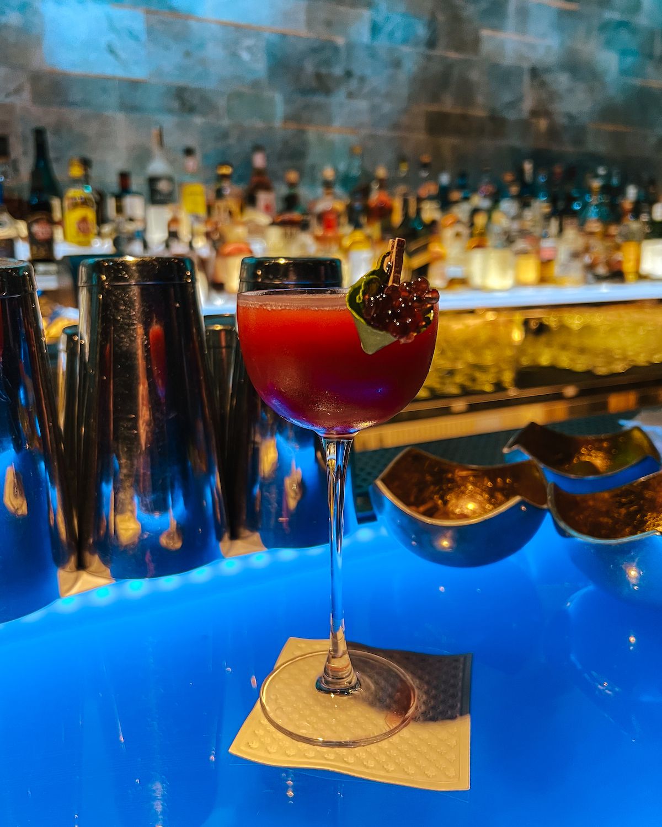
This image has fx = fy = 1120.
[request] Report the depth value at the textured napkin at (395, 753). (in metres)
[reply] 0.55
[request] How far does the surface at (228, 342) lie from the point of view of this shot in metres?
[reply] 0.73
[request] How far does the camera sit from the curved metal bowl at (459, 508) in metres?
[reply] 0.75
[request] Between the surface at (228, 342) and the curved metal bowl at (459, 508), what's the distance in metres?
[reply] 0.19
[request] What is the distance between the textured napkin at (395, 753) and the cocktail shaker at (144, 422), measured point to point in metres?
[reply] 0.22
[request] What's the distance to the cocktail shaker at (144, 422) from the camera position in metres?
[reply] 0.62
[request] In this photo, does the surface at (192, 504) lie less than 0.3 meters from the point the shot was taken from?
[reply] Nope
